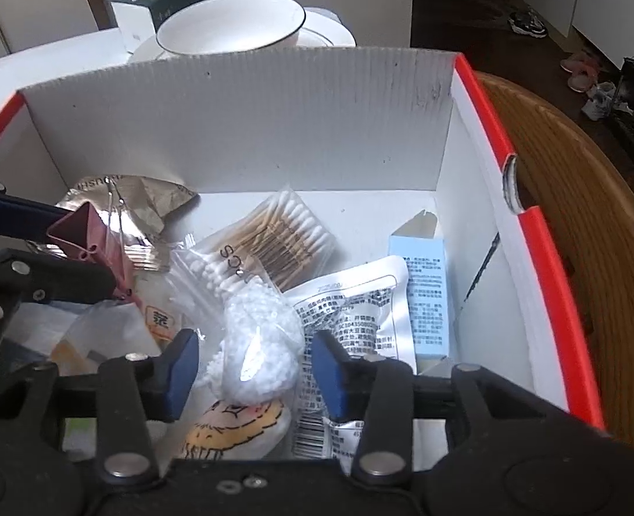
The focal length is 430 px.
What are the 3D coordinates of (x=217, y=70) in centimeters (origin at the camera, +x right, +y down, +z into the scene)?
(-5.4, -10.5, 22.3)

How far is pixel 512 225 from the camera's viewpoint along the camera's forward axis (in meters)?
0.16

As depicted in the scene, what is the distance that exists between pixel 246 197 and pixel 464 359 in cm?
17.8

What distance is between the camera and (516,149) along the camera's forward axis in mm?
349

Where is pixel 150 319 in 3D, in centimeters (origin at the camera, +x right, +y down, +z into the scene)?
(-7.9, 3.0, 19.7)

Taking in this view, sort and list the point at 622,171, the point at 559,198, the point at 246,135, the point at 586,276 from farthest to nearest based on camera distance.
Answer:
the point at 622,171 > the point at 559,198 > the point at 586,276 > the point at 246,135

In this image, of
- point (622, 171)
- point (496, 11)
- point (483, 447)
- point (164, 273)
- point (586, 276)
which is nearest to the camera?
point (483, 447)

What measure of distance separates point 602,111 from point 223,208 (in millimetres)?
1946

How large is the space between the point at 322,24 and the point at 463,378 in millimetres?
363

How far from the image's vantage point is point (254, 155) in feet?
0.89

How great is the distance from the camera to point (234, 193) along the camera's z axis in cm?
29.7

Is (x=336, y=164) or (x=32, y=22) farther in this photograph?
(x=32, y=22)

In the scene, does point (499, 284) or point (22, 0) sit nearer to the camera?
point (499, 284)

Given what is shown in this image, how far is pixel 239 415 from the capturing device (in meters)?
0.17

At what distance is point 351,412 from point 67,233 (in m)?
0.14

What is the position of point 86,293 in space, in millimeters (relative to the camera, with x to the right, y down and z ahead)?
(-90, 15, 153)

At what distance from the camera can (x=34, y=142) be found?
24.1 cm

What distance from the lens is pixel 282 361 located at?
0.14 meters

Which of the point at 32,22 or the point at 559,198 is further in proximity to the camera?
the point at 32,22

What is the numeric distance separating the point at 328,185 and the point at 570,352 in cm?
20.7

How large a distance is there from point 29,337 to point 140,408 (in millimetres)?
139

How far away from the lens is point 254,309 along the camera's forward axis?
0.15m

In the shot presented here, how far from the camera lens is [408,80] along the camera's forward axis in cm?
22.7
